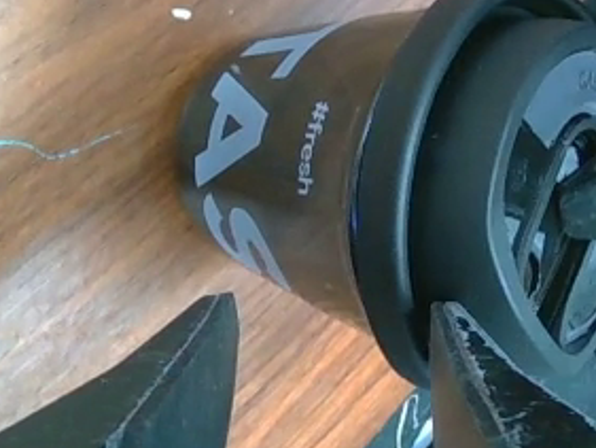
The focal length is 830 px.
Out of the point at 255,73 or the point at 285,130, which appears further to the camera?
the point at 255,73

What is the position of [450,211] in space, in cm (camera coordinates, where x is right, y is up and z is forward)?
(2.6, 0.2, 13.7)

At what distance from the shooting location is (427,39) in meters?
0.14

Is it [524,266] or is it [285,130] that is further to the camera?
[285,130]

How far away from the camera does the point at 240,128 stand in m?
0.19

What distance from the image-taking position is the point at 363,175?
143 millimetres

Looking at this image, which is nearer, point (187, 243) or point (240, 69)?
point (240, 69)

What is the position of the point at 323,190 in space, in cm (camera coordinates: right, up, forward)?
(0.5, 0.6, 15.4)

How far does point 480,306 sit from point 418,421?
18.0cm

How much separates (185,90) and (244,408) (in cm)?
9.8

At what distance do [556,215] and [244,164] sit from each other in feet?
0.22

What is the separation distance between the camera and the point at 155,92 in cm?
21.8

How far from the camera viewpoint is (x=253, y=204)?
0.18 metres

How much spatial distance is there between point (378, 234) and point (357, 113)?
0.075ft

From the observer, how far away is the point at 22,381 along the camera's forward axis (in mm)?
210

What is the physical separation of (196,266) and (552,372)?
0.369 ft

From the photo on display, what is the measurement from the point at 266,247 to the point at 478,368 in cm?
8.0

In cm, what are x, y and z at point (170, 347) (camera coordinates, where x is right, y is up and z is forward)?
(-1.8, -1.7, 12.0)

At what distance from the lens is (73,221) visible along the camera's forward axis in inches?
8.30

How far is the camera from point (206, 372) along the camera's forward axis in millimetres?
122

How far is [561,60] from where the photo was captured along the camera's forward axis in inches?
5.59

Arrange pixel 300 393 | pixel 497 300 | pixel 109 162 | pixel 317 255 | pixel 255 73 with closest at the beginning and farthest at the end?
1. pixel 497 300
2. pixel 317 255
3. pixel 255 73
4. pixel 109 162
5. pixel 300 393

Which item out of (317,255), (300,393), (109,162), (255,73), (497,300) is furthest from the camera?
(300,393)
